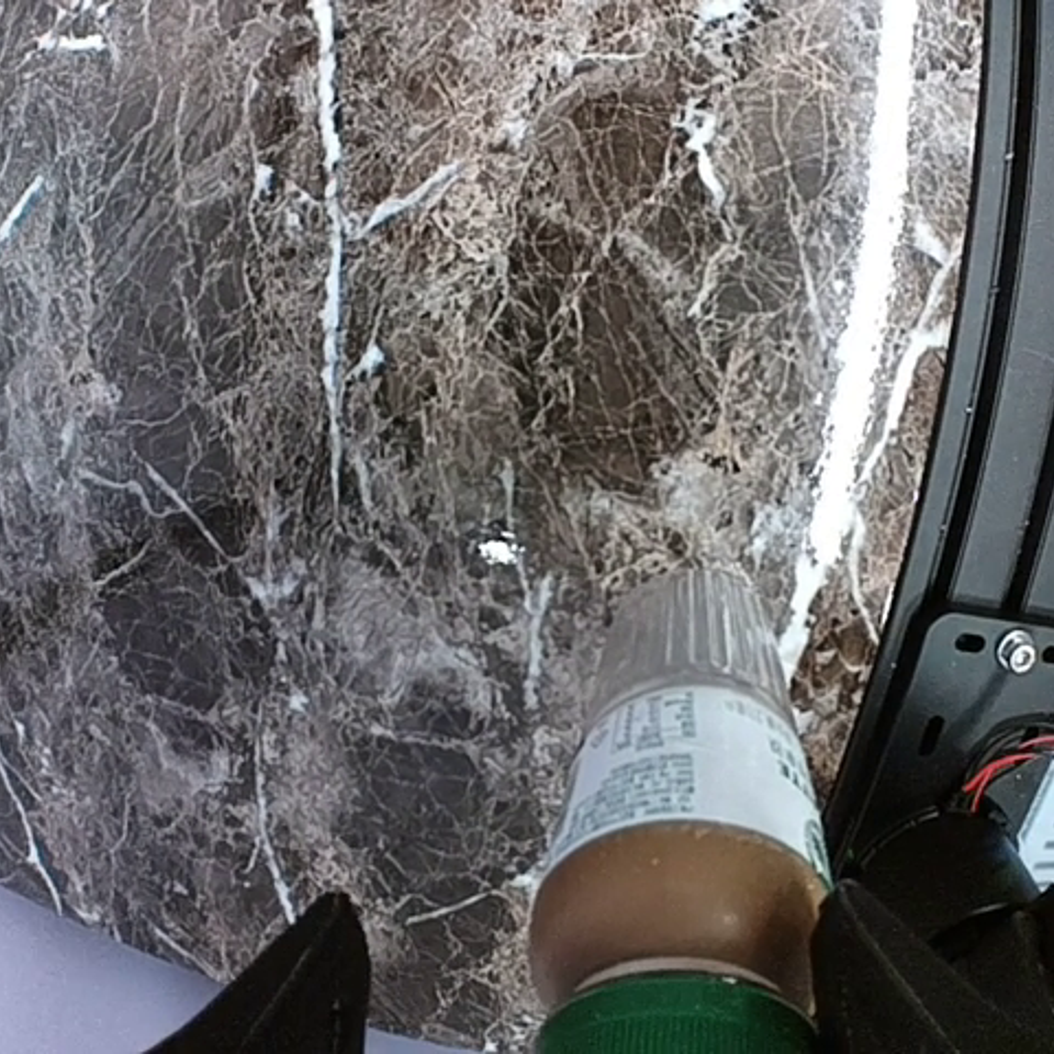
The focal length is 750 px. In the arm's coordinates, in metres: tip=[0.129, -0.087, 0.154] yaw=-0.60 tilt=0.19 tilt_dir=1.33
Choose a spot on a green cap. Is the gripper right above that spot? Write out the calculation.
Green cap: at (668, 1011)
Where the gripper would land: (599, 846)
Gap right in the image: about 0.011 m
Gap up in the image: about -0.003 m
Image right, in the arm's axes = (cos(yaw), sin(yaw)) = (cos(-0.60), sin(-0.60)) = (0.825, -0.565)
Image up, in the arm's axes = (-sin(yaw), cos(yaw)) = (0.565, 0.825)
Move = gap right * image right + gap up * image up = 0.011 * (0.825, -0.565) + (-0.003) * (0.565, 0.825) = (0.007, -0.009) m
New position = tip + move = (0.129, -0.087) + (0.007, -0.009) = (0.136, -0.096) m
Length of the move = sqrt(0.007^2 + (-0.009)^2) = 0.011 m
Lined up (within 0.02 m)? 0.011 < 0.02, so yes
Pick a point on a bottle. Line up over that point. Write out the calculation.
Bottle: at (684, 888)
Where the gripper would land: (599, 846)
Gap right in the image: about 0.014 m
Gap up in the image: about 0.000 m
Image right, in the arm's axes = (cos(yaw), sin(yaw)) = (cos(-0.60), sin(-0.60)) = (0.825, -0.565)
Image up, in the arm's axes = (-sin(yaw), cos(yaw)) = (0.565, 0.825)
Move = gap right * image right + gap up * image up = 0.014 * (0.825, -0.565) + 0.000 * (0.565, 0.825) = (0.012, -0.008) m
New position = tip + move = (0.129, -0.087) + (0.012, -0.008) = (0.141, -0.095) m
Length of the move = sqrt(0.012^2 + (-0.008)^2) = 0.014 m
Lined up before moving (within 0.02 m)? 0.014 < 0.02, so yes
